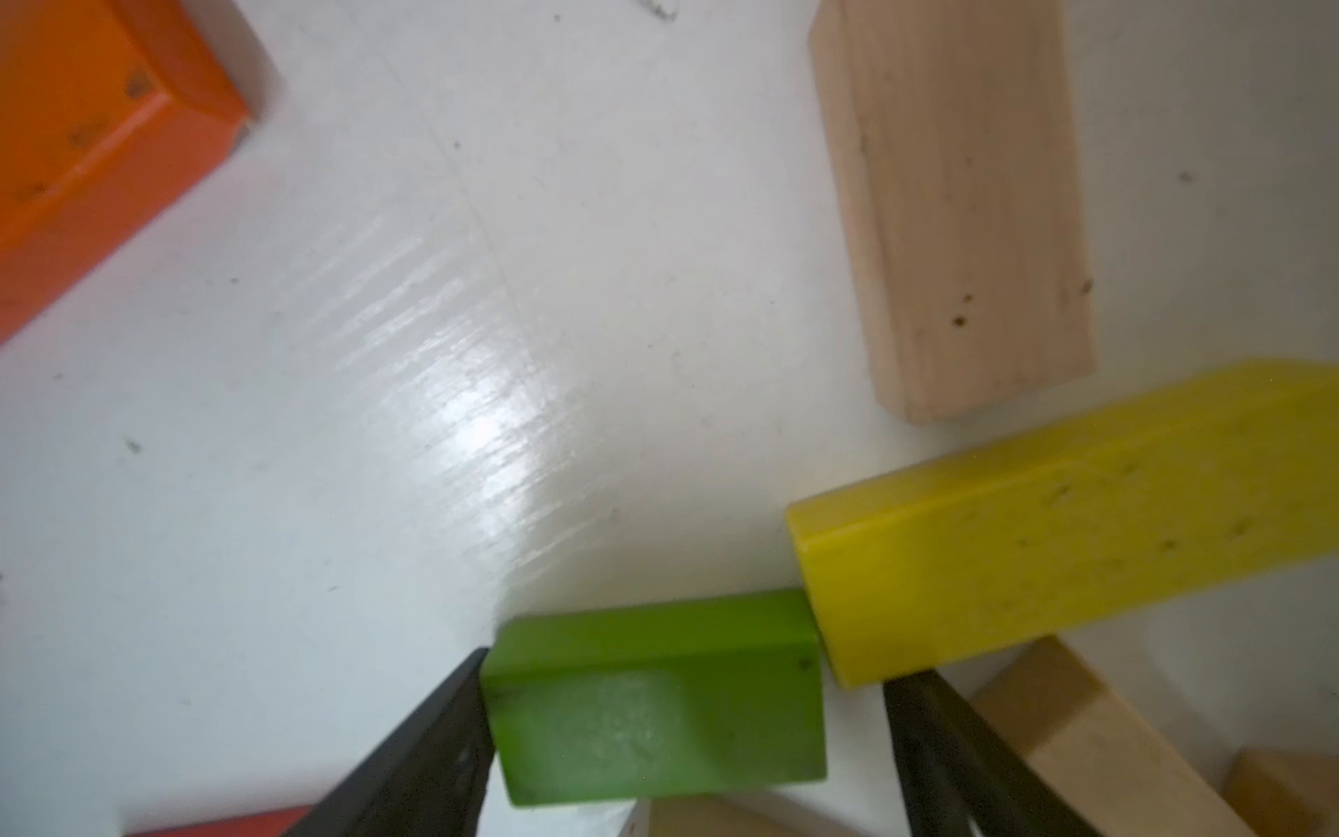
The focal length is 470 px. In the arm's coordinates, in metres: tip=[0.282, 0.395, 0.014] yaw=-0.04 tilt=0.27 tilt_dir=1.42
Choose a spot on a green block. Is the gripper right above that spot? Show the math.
Green block: pixel (657, 699)
Going straight down, the gripper lands at: (678, 679)
Error right in the picture ~ -0.004 m
Error up in the picture ~ 0.005 m, ignoring height (the point only appears below the landing spot because of the viewpoint)
Picture right, in the arm's axes = (cos(yaw), sin(yaw)) = (cos(-0.04), sin(-0.04)) = (0.999, -0.040)
Picture up, in the arm's axes = (-sin(yaw), cos(yaw)) = (0.040, 0.999)
Move = error right * picture right + error up * picture up = -0.004 * (0.999, -0.040) + 0.005 * (0.040, 0.999) = (-0.004, 0.005) m
Goal = tip + move = (0.282, 0.395) + (-0.004, 0.005) = (0.278, 0.400) m
Length of the move = sqrt((-0.004)**2 + 0.005**2) = 0.006 m
Lined up (within 0.02 m)? 0.006 < 0.02, so yes
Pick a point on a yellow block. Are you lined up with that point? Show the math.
Yellow block: pixel (1174, 492)
Going straight down, the gripper lands at: (678, 679)
Error right in the picture ~ 0.082 m
Error up in the picture ~ 0.040 m
Picture right, in the arm's axes = (cos(yaw), sin(yaw)) = (cos(-0.04), sin(-0.04)) = (0.999, -0.040)
Picture up, in the arm's axes = (-sin(yaw), cos(yaw)) = (0.040, 0.999)
Move = error right * picture right + error up * picture up = 0.082 * (0.999, -0.040) + 0.040 * (0.040, 0.999) = (0.084, 0.037) m
Goal = tip + move = (0.282, 0.395) + (0.084, 0.037) = (0.366, 0.432) m
Length of the move = sqrt(0.084**2 + 0.037**2) = 0.092 m
Lined up (within 0.02 m)? 0.092 >= 0.02, so no
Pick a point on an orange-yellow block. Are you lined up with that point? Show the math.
Orange-yellow block: pixel (123, 111)
Going straight down, the gripper lands at: (678, 679)
Error right in the picture ~ -0.075 m
Error up in the picture ~ 0.092 m
Picture right, in the arm's axes = (cos(yaw), sin(yaw)) = (cos(-0.04), sin(-0.04)) = (0.999, -0.040)
Picture up, in the arm's axes = (-sin(yaw), cos(yaw)) = (0.040, 0.999)
Move = error right * picture right + error up * picture up = -0.075 * (0.999, -0.040) + 0.092 * (0.040, 0.999) = (-0.071, 0.095) m
Goal = tip + move = (0.282, 0.395) + (-0.071, 0.095) = (0.211, 0.490) m
Length of the move = sqrt((-0.071)**2 + 0.095**2) = 0.119 m
Lined up (within 0.02 m)? 0.119 >= 0.02, so no
